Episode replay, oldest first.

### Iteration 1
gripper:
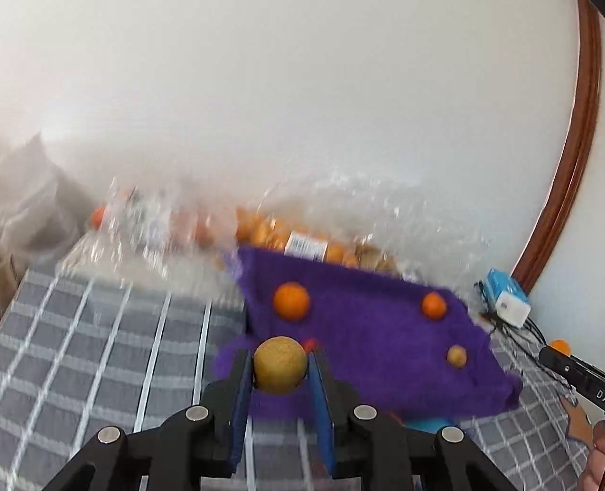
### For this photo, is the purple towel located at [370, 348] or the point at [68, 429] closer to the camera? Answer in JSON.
{"result": "point at [68, 429]"}

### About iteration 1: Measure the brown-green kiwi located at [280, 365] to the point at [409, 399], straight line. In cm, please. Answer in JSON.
{"result_cm": 17.1}

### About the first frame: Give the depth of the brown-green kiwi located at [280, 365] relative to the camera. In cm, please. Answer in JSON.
{"result_cm": 10.4}


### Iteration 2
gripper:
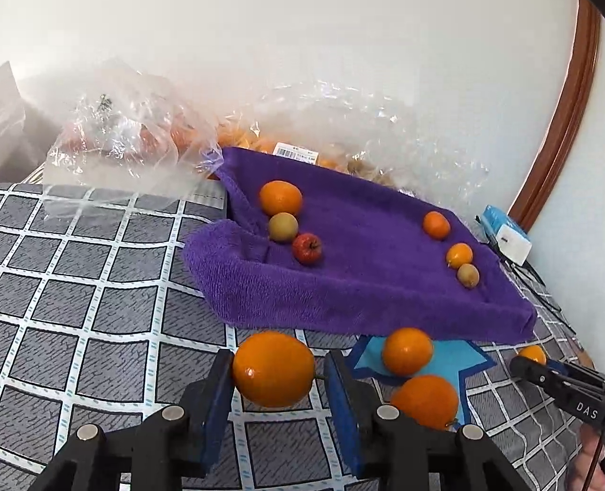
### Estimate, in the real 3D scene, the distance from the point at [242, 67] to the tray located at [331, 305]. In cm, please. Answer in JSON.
{"result_cm": 39.5}


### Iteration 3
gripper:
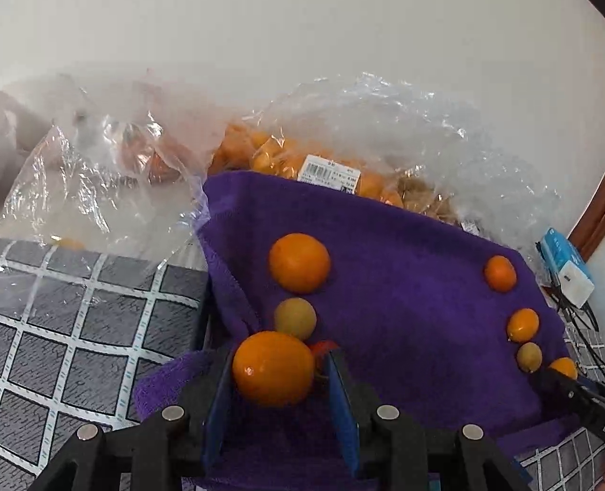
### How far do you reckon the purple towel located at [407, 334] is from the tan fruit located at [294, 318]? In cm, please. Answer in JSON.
{"result_cm": 8.8}

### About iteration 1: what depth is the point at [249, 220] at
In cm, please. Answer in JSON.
{"result_cm": 43.5}


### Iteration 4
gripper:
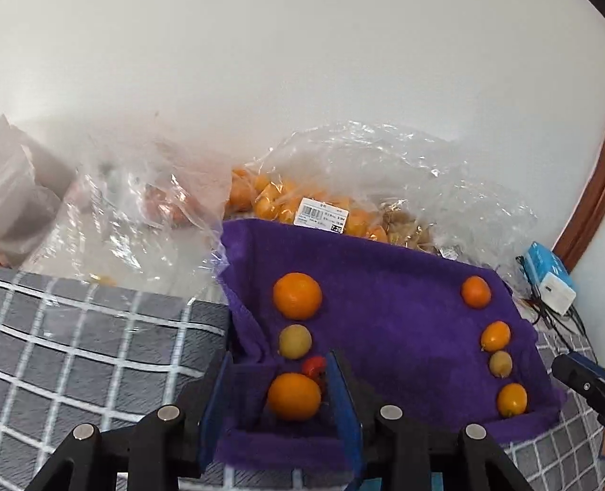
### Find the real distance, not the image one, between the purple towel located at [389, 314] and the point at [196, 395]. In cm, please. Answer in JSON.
{"result_cm": 22.0}

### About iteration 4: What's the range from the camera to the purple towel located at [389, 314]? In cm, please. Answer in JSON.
{"result_cm": 26.4}

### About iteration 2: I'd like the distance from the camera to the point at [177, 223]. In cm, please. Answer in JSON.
{"result_cm": 21.2}


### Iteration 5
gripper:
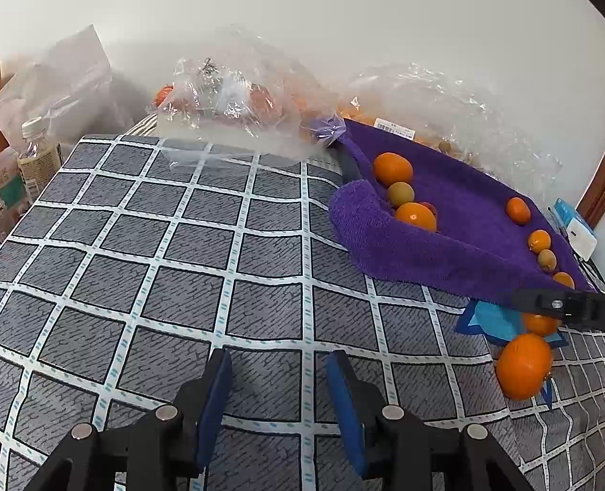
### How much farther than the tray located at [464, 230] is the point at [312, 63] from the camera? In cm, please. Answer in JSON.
{"result_cm": 14.6}

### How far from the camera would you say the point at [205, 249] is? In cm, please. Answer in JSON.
{"result_cm": 16.1}

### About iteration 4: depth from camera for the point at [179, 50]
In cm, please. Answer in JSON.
{"result_cm": 30.4}

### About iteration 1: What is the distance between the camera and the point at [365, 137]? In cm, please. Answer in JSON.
{"result_cm": 47.8}

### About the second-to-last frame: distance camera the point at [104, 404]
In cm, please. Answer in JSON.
{"result_cm": 13.6}

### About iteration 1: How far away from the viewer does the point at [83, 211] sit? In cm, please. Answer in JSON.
{"result_cm": 44.8}

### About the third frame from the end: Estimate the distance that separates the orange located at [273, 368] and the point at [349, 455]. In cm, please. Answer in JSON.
{"result_cm": 4.1}

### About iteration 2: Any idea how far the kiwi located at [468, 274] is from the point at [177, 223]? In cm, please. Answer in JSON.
{"result_cm": 29.3}

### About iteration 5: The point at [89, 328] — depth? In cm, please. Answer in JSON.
{"result_cm": 10.3}

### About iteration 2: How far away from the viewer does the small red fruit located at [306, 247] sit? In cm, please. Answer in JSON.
{"result_cm": 21.2}

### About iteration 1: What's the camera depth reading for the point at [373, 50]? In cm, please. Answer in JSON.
{"result_cm": 41.0}

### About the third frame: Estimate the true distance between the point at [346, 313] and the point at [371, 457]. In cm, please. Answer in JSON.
{"result_cm": 12.6}

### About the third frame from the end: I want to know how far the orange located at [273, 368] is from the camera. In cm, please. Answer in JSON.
{"result_cm": 9.6}

